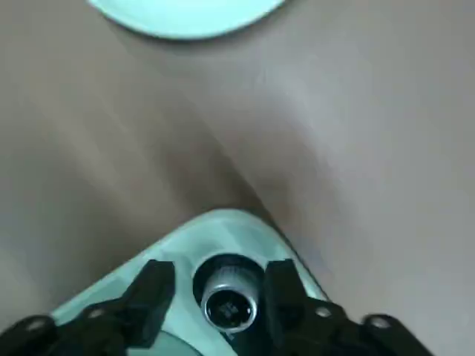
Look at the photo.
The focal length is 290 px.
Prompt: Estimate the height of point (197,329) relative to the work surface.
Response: Its height is 52 millimeters.

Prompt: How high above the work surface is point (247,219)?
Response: Its height is 45 millimeters.

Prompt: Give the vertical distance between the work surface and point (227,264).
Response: It's 53 millimeters up.

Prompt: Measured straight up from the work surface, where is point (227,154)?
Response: It's 0 millimeters up.

